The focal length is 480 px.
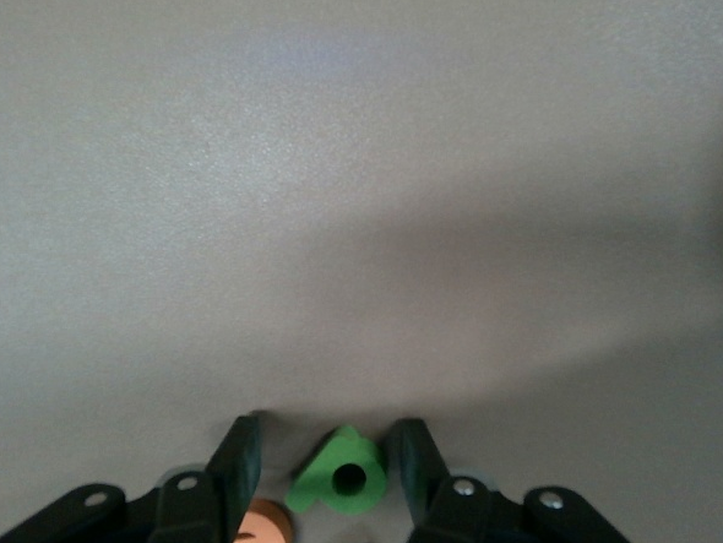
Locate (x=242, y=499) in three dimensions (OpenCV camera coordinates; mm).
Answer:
(-36, 69, 142)

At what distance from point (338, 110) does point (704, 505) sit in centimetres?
16.4

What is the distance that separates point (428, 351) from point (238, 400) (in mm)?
65

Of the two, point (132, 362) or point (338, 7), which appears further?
point (132, 362)

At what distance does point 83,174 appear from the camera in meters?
0.154

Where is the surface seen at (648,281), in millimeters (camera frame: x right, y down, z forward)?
(84, 3, 137)

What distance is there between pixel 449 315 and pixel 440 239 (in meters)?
0.023

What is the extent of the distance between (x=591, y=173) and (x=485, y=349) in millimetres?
60

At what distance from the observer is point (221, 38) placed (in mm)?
142

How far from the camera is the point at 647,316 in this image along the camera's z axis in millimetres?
138

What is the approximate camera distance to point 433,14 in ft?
0.439

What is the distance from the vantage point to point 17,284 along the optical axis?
16.3 centimetres

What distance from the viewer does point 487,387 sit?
147 millimetres

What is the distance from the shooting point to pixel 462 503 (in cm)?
10.8

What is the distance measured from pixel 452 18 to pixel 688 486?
15.7 cm

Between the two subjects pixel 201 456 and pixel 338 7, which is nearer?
pixel 338 7

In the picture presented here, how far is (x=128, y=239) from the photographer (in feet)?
0.510

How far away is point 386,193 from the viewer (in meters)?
0.143

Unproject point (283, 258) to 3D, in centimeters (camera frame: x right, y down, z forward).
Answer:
(-2.4, -0.4, 15.0)
